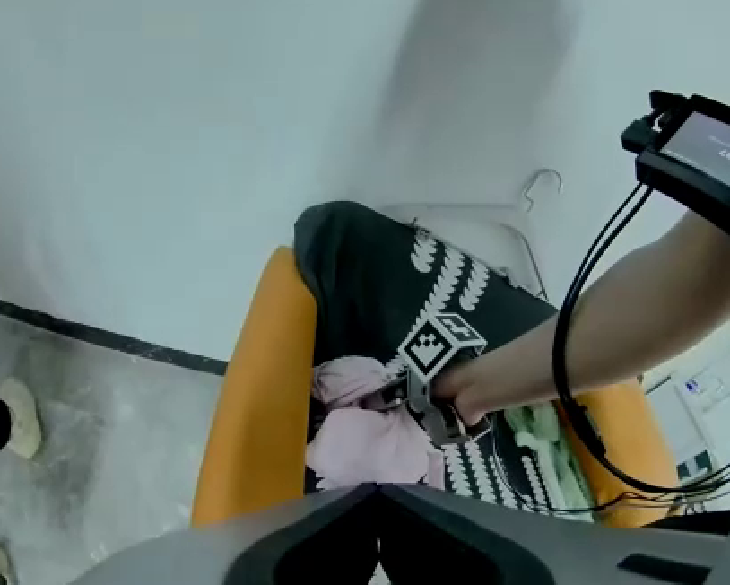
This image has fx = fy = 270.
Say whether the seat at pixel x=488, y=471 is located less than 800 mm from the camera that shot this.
yep
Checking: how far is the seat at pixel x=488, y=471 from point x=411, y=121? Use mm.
roughly 662 mm
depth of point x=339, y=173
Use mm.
roughly 434 mm
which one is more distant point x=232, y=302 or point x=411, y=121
point x=232, y=302
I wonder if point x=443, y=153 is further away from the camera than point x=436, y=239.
nope
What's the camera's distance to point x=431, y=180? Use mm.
roughly 442 mm
